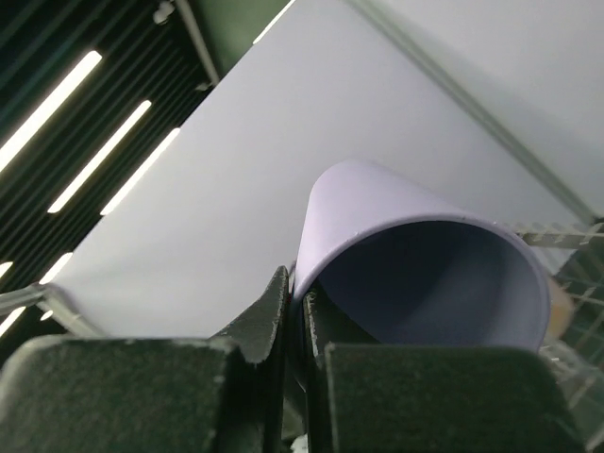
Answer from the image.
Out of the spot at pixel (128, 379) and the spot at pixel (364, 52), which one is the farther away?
the spot at pixel (364, 52)
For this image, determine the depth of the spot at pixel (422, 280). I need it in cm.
about 18.2 centimeters
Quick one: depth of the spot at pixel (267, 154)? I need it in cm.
about 84.1 centimeters
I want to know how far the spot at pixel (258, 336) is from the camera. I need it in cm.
about 7.8 centimeters
